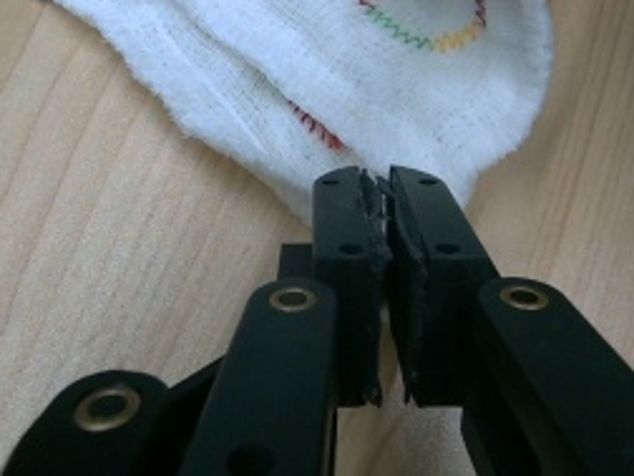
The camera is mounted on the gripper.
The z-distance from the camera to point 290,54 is 0.113 m.
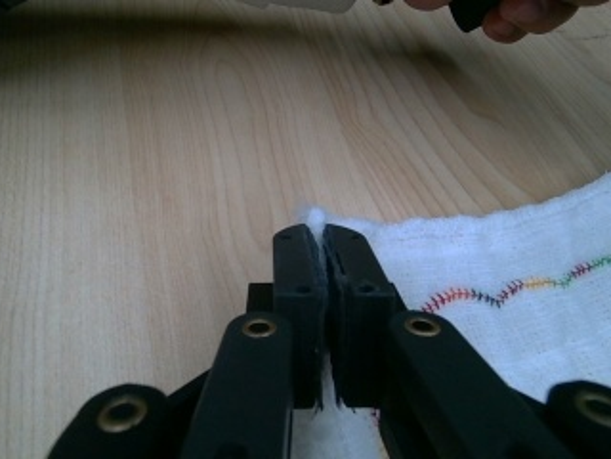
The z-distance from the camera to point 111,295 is 0.129 m.
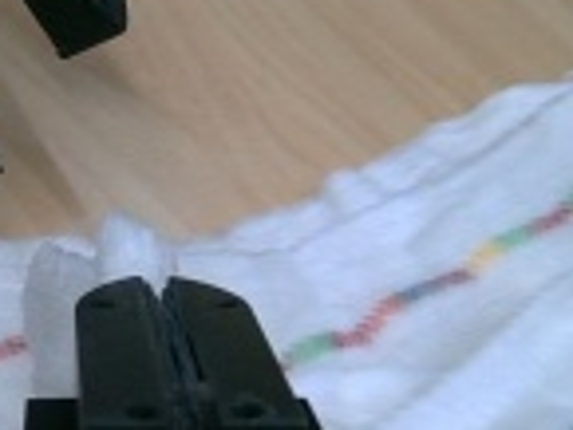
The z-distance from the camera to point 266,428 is 0.075 m.
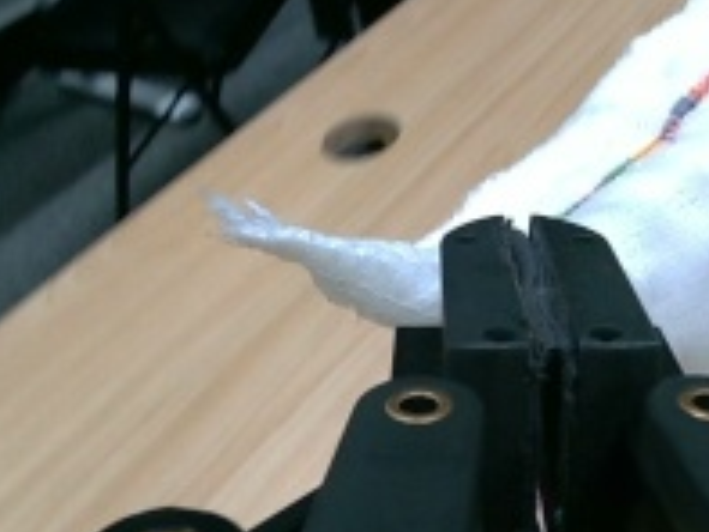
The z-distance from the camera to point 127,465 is 0.345 m.
